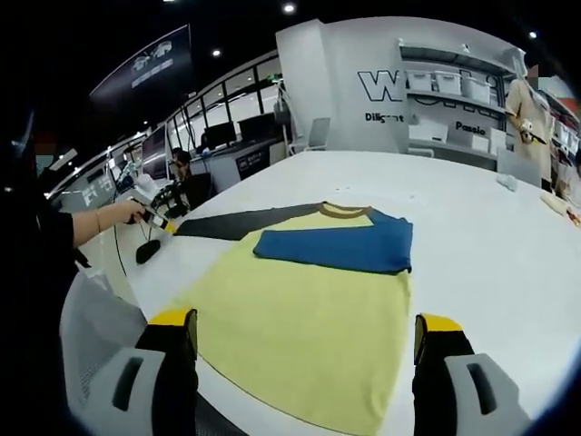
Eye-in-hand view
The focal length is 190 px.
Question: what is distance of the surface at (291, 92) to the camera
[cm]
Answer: 216.4

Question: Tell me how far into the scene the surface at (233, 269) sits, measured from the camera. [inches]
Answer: 13.3

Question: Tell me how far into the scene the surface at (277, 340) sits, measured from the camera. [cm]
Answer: 21.1

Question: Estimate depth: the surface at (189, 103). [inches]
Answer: 152.3

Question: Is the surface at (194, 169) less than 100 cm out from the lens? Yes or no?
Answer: no

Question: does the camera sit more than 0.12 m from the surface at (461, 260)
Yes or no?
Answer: yes

